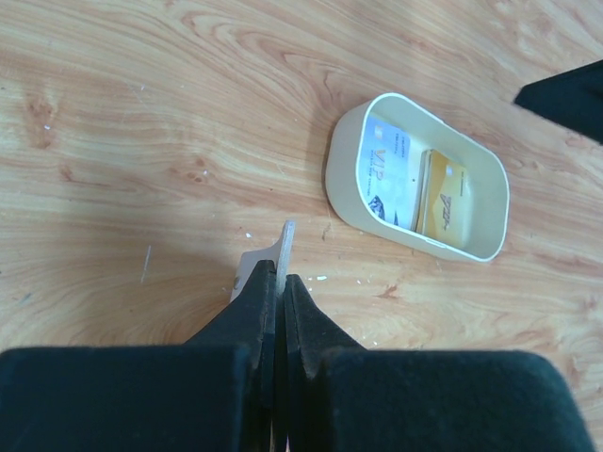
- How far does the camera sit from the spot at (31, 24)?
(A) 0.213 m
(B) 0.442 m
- A
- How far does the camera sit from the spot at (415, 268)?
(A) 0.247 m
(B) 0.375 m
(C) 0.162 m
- B
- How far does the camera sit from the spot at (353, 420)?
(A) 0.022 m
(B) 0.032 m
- B
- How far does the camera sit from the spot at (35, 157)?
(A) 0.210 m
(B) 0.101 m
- A
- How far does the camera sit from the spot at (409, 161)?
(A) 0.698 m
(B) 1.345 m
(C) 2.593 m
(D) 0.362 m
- D
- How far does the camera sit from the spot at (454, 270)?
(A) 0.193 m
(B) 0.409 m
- B
